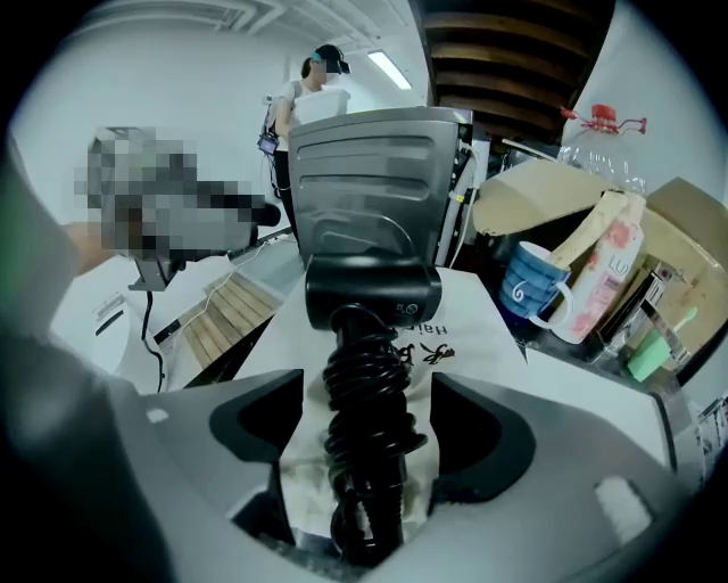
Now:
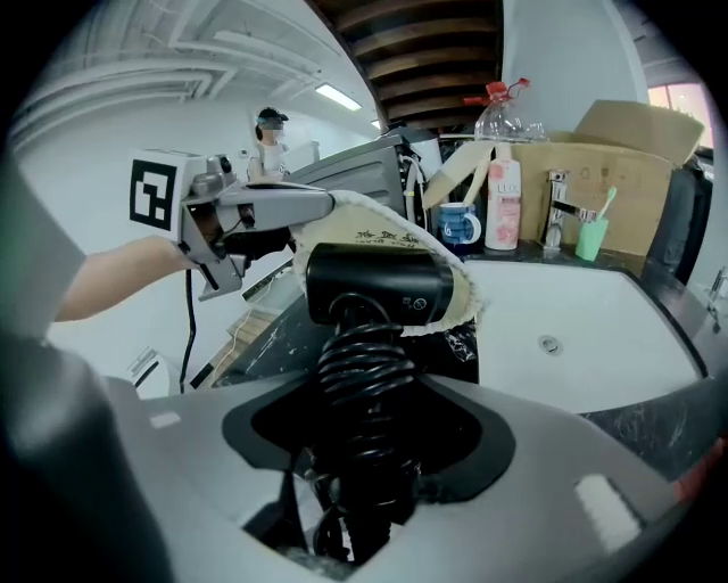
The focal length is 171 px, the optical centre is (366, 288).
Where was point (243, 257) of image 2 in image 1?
moved
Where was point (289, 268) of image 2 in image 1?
[286, 236]
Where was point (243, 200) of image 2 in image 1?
moved
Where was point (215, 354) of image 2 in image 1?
[185, 312]
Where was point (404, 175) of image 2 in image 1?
[457, 170]
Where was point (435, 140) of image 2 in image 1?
[488, 144]
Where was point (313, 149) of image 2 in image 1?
[339, 100]
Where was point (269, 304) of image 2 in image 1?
[253, 271]
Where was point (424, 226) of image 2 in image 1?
[457, 244]
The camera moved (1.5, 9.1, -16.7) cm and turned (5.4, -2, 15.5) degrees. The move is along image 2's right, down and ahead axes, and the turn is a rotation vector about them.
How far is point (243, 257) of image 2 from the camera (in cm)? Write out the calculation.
In image 1: it moved, so can't triangulate
Estimated depth ≈ 15.4 cm
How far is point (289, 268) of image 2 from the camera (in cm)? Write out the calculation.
In image 1: (286, 236)
Lens distortion: small
Corrected for the turn = (286, 236) rotated by (-5.4, 2, -15.5) degrees = (286, 275)
Disparity in y = 275 - 268 = 7 px, too small to triangulate
Estimated depth ≈ 213.2 cm
